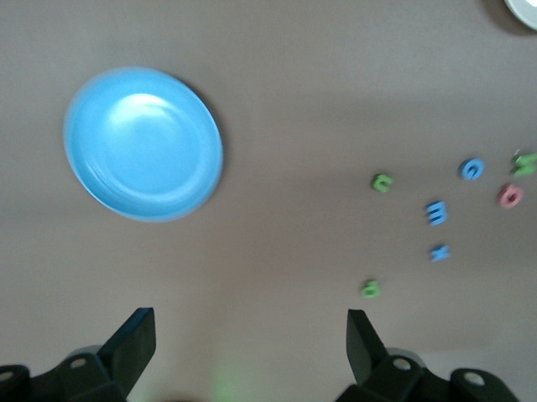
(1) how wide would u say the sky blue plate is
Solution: About 0.197 meters across.
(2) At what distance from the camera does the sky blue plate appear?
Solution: Its depth is about 0.440 meters.
